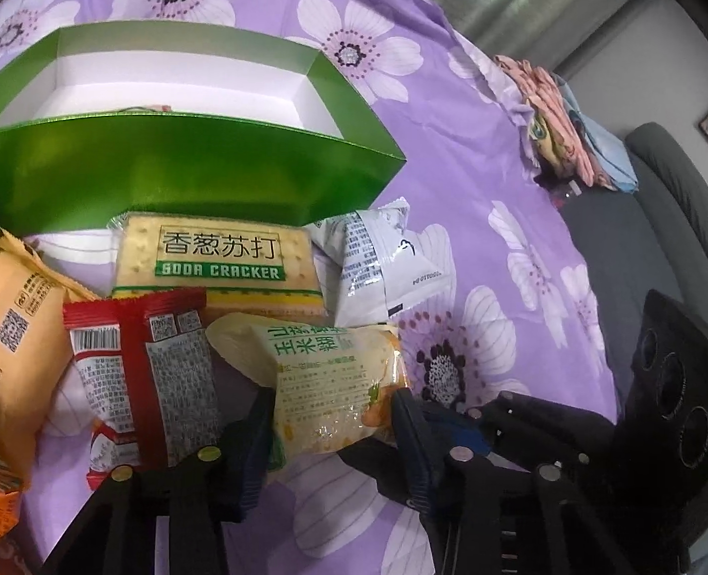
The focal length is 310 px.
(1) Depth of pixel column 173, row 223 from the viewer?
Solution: 129 mm
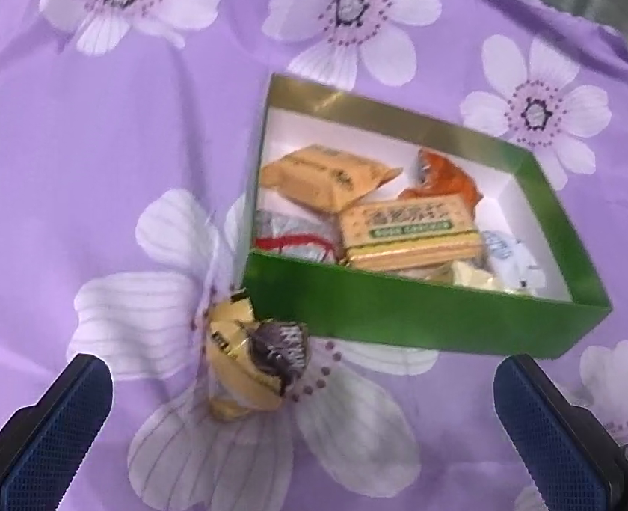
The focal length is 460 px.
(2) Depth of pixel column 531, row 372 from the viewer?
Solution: 96 mm
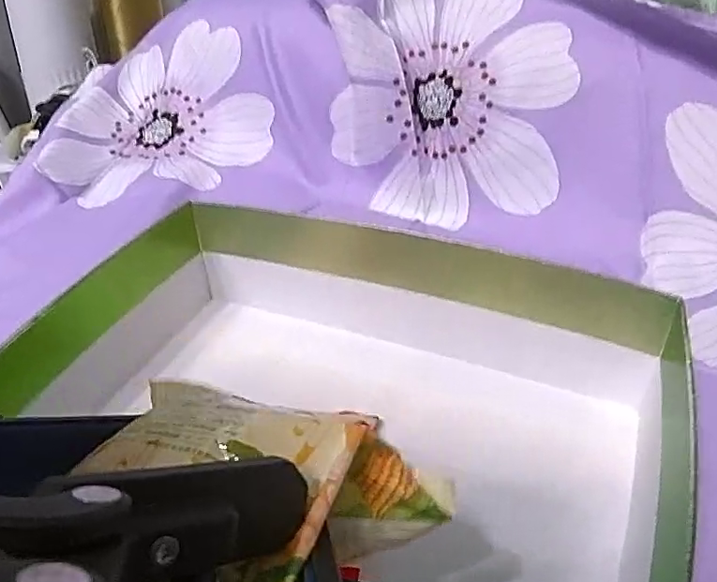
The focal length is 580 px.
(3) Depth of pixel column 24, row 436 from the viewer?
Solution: 110 mm
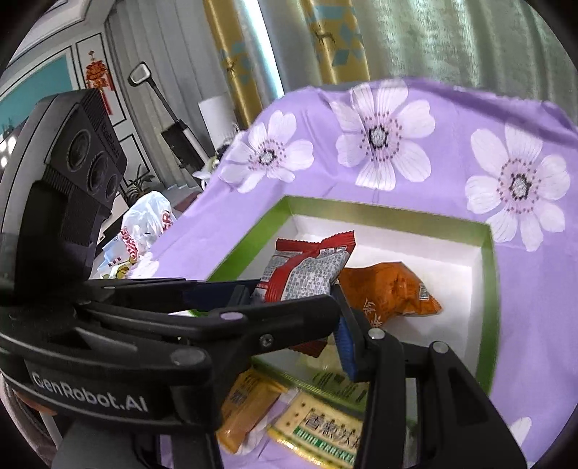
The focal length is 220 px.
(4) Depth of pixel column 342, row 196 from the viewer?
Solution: 394 mm
